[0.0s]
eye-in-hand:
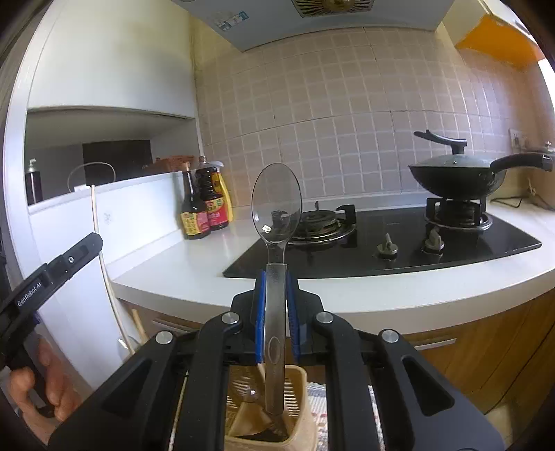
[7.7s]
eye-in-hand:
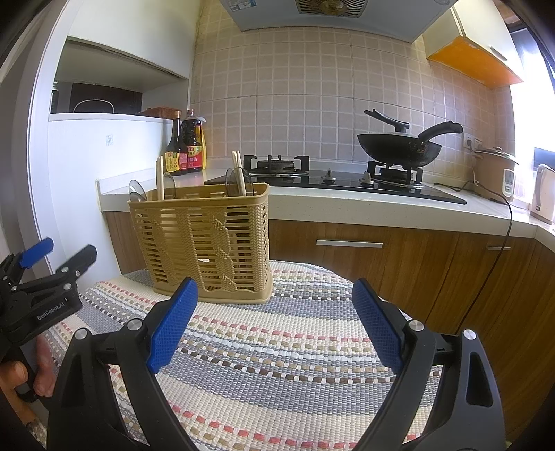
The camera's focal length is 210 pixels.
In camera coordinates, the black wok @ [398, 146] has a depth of fifty-two centimetres.
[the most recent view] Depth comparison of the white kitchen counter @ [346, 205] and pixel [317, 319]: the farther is the white kitchen counter @ [346, 205].
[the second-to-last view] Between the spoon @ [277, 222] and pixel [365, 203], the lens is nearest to the spoon @ [277, 222].
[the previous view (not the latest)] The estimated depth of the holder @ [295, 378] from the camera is thirteen centimetres.
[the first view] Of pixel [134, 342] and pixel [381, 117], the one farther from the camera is pixel [381, 117].
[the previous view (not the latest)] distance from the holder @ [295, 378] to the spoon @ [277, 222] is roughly twelve centimetres
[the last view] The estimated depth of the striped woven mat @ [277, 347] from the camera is twenty centimetres.
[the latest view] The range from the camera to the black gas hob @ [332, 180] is fifty-one centimetres.
